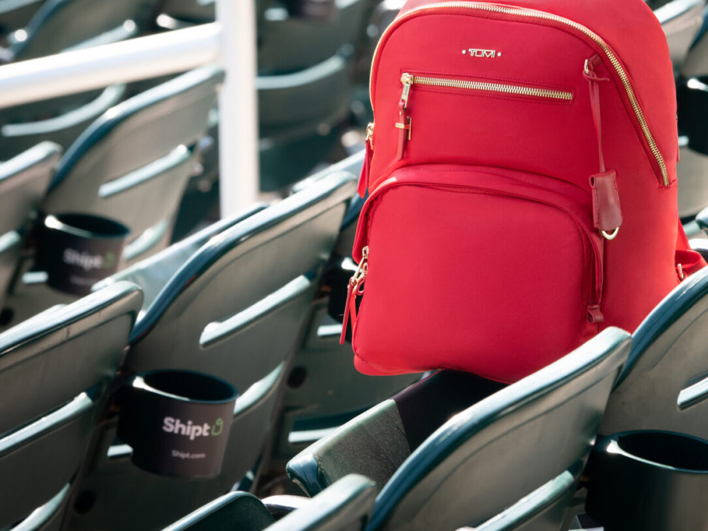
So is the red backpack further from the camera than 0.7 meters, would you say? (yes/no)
Yes.
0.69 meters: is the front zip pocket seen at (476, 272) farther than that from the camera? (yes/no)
Yes.
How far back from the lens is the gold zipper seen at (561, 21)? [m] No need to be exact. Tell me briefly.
Roughly 1.4 meters from the viewpoint.
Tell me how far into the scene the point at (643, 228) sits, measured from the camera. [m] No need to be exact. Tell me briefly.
About 1.4 meters from the camera.
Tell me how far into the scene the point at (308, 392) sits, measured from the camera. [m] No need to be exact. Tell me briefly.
It's roughly 1.6 meters from the lens.
